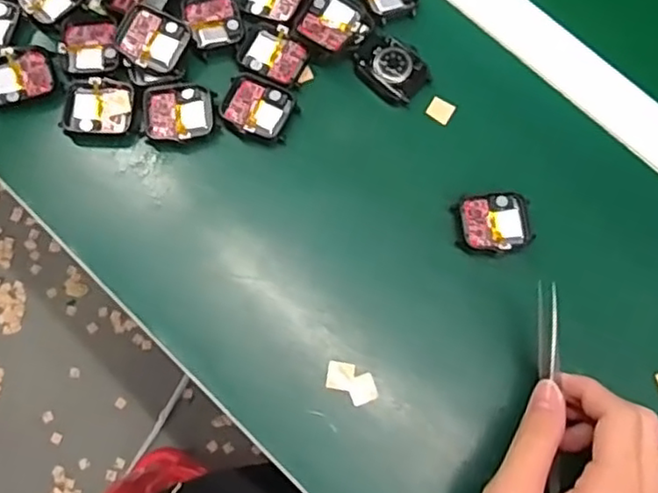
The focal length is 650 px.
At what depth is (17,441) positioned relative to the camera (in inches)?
41.10

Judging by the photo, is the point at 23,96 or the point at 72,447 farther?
the point at 72,447

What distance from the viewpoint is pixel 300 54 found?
425 mm

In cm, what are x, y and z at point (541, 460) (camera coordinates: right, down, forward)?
(10.7, 10.8, 32.8)

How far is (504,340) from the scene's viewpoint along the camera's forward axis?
1.292 feet

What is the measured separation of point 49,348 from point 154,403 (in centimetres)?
20.3

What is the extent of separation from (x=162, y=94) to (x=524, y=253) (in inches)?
9.79

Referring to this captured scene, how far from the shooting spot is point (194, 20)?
430mm

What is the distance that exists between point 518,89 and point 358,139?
0.114 metres

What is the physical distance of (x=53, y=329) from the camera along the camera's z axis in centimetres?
109.2

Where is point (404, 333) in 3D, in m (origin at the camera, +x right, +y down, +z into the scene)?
(0.047, 0.055, 0.408)

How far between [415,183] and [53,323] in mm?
873

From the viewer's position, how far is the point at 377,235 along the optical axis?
0.417m

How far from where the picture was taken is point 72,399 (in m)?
1.066

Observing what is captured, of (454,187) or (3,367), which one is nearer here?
(454,187)

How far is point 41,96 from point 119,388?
75.3cm

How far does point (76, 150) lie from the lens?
1.346 feet

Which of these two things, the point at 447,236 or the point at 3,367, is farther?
the point at 3,367

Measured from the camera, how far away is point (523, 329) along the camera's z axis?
1.291 feet

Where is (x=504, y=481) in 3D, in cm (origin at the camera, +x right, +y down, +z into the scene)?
(8.7, 11.6, 32.2)

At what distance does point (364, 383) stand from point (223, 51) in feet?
0.756
